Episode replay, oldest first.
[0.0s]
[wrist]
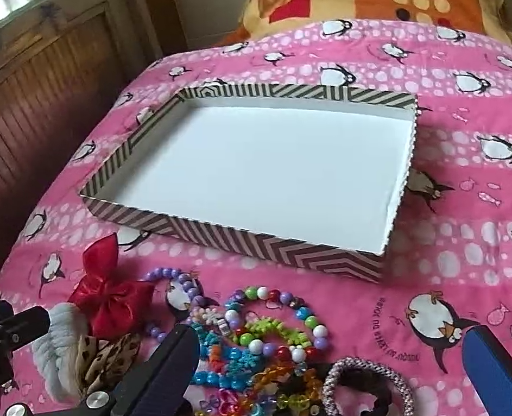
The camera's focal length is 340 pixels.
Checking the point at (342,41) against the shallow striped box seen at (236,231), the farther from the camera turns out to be the point at (342,41).
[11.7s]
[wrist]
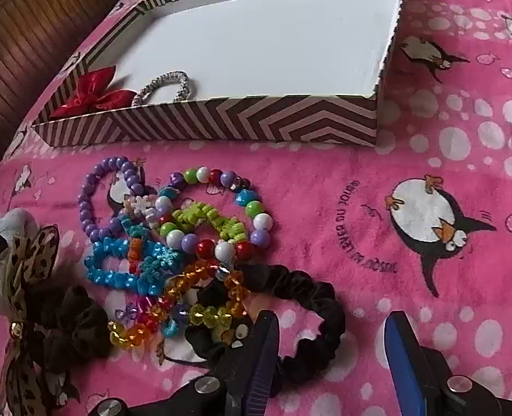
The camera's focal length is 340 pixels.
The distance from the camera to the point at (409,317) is 0.122 meters.
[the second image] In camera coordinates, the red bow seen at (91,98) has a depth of 0.283 meters.
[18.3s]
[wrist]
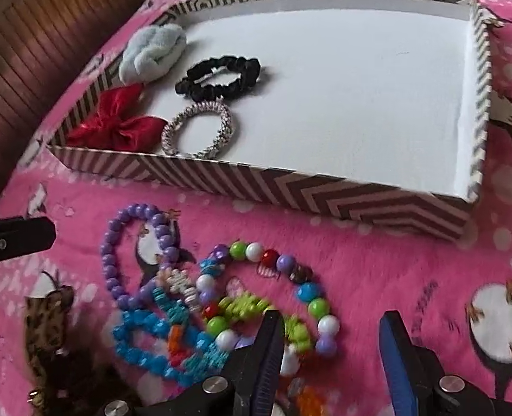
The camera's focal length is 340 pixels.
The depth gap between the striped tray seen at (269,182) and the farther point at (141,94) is 0.147 meters.
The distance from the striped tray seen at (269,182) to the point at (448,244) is 0.090 meters.
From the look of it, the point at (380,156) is 0.174 meters from the camera.
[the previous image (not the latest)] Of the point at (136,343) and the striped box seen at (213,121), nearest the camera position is the point at (136,343).
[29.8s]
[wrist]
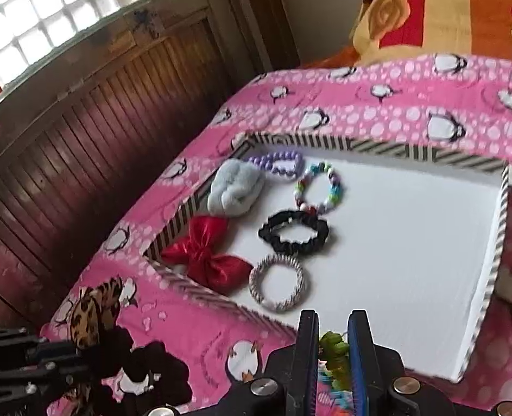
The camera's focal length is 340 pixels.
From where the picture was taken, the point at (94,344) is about 0.177 meters away.
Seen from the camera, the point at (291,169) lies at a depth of 0.423 meters.
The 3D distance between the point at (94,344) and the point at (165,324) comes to 0.150 meters.
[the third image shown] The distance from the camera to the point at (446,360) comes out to 0.111 meters.
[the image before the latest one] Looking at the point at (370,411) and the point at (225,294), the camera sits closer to the point at (370,411).
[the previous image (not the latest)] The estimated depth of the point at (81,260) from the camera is 0.219 meters.
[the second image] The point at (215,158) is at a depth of 0.206 meters.
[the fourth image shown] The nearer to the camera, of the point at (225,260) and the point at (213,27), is the point at (225,260).
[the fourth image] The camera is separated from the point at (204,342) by 0.290 meters.
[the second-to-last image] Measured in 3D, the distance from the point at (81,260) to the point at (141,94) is 0.168 meters.
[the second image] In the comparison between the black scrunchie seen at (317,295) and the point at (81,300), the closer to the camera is the black scrunchie seen at (317,295).
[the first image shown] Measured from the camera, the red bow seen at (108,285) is 0.264 meters away.
